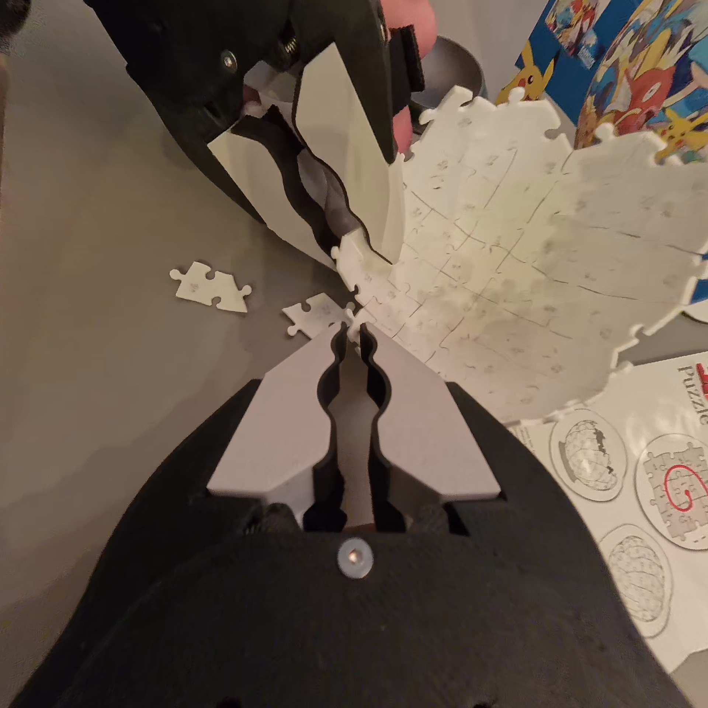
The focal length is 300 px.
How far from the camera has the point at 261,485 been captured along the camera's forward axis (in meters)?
0.07

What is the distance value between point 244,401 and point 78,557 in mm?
133

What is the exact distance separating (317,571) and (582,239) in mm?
153

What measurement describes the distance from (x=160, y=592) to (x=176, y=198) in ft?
0.69

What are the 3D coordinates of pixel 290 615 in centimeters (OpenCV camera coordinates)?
(-0.9, 3.8, 4.3)

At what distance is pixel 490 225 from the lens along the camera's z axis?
5.90 inches

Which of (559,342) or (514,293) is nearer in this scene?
(559,342)

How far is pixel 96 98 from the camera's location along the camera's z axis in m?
0.19

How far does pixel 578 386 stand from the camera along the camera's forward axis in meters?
0.11

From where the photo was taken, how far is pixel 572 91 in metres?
0.18

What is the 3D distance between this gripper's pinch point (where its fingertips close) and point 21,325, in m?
0.18

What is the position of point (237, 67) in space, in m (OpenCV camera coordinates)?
(-0.041, -0.100, 0.104)

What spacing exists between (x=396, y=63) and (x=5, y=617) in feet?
0.92

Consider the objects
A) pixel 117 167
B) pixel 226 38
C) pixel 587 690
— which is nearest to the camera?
pixel 587 690

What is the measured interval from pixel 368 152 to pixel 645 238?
10.6 cm

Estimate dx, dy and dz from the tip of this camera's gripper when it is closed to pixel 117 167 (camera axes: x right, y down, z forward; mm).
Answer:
(-148, -101, 32)

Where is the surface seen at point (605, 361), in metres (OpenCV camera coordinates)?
(0.094, 0.003, 0.111)

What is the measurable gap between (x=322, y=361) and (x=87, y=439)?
0.14m

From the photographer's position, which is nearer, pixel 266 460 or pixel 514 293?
pixel 266 460

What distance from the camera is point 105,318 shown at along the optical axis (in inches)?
6.42

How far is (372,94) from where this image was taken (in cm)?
10.2

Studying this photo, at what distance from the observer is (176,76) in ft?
0.36

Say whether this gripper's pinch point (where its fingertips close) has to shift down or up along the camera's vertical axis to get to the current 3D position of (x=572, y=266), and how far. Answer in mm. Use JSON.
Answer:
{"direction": "up", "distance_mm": 24}

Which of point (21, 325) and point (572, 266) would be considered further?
point (21, 325)

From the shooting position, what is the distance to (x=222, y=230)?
183 mm

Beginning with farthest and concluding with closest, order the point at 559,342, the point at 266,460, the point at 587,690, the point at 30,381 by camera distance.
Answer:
1. the point at 30,381
2. the point at 559,342
3. the point at 266,460
4. the point at 587,690

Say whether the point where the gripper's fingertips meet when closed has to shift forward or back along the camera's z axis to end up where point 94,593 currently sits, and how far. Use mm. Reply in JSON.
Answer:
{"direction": "back", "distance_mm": 104}
